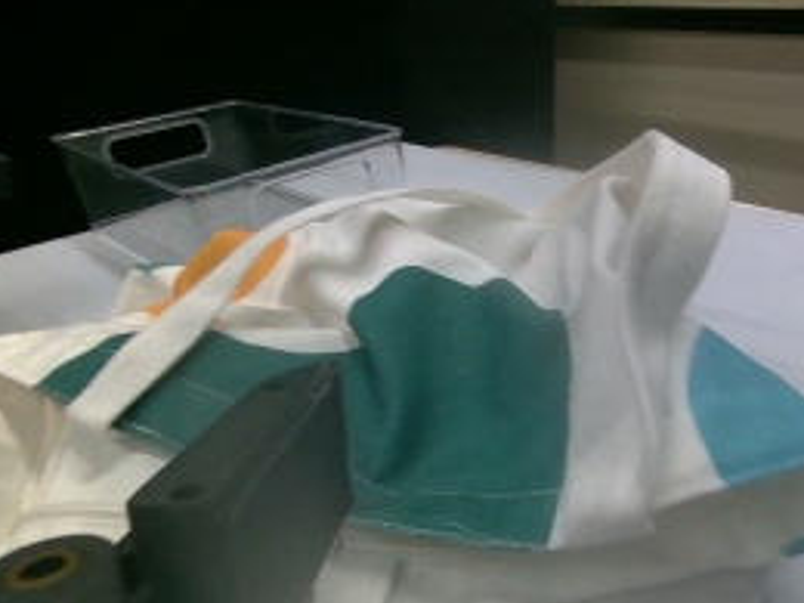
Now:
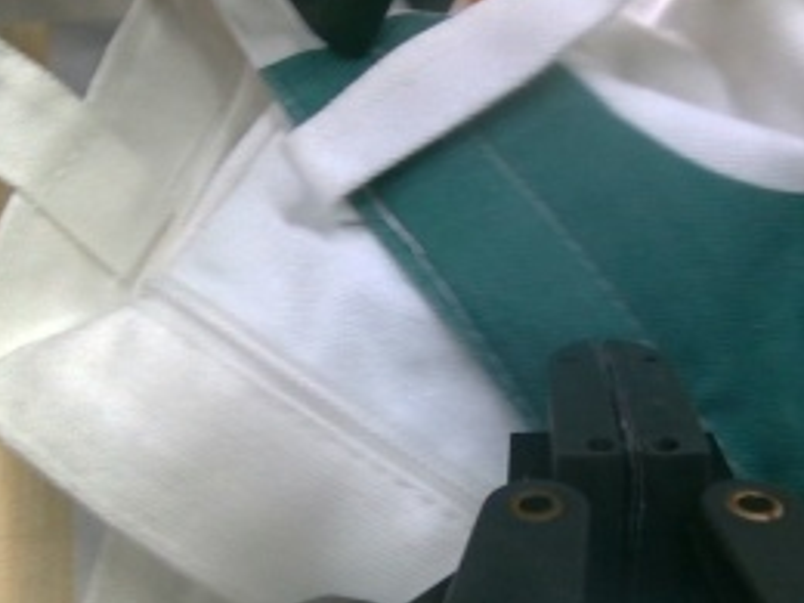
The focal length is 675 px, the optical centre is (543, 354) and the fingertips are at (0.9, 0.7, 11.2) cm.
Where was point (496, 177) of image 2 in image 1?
[190, 389]
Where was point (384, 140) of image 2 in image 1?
[125, 392]
